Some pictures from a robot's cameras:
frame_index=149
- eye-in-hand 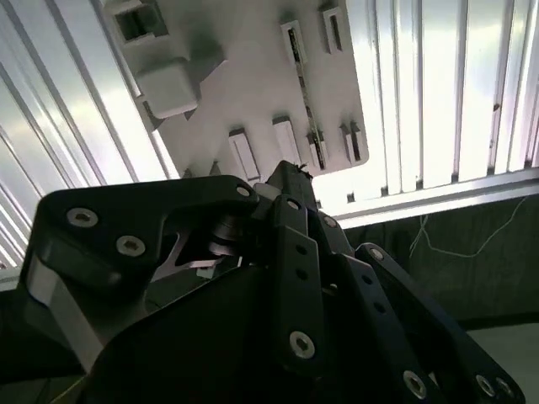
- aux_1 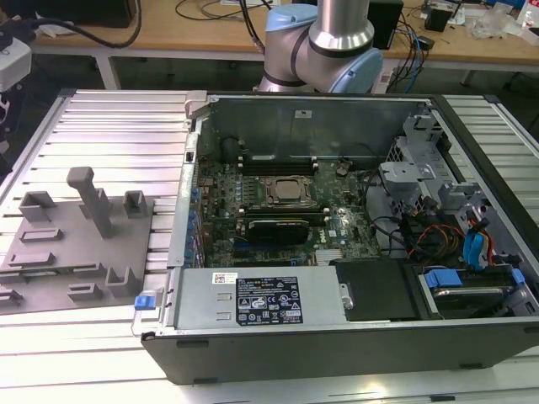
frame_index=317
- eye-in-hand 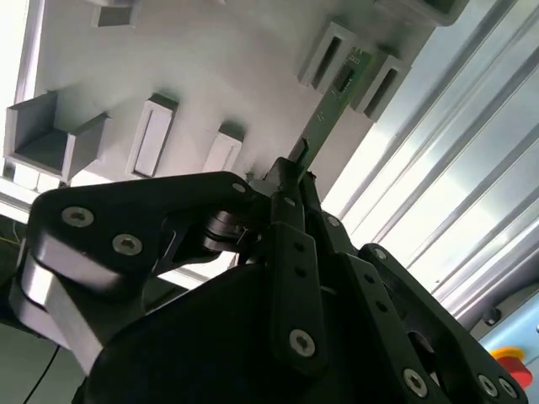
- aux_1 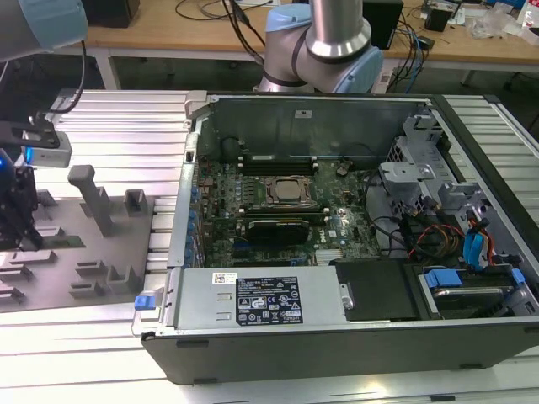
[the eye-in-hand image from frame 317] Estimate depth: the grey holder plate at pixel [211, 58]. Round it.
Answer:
~0.20 m
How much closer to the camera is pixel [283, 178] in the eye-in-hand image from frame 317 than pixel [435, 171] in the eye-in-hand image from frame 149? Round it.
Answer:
0.24 m
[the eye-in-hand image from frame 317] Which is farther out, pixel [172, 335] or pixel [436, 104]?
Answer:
pixel [436, 104]
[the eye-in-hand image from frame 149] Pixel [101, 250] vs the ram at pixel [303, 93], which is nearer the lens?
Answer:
pixel [101, 250]
